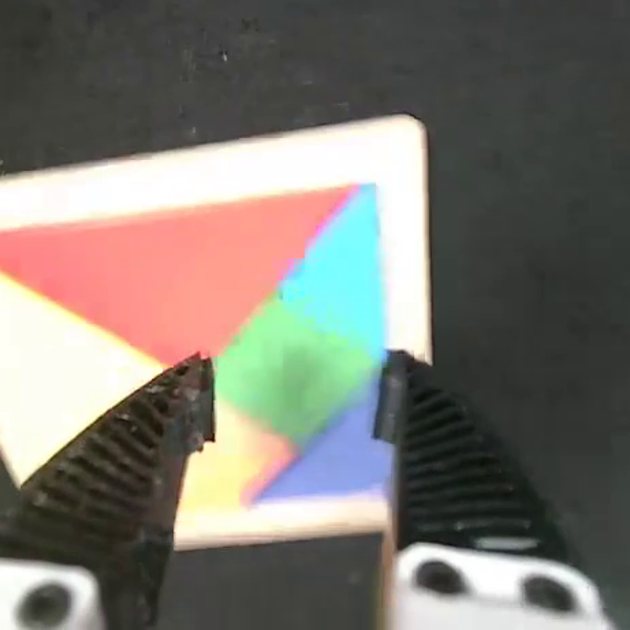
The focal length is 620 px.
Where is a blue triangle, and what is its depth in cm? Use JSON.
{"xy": [335, 287], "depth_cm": 16.5}
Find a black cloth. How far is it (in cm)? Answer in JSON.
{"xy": [551, 84], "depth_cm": 14.3}
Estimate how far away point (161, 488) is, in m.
0.10
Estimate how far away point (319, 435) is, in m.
0.18
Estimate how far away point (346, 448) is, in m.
0.19
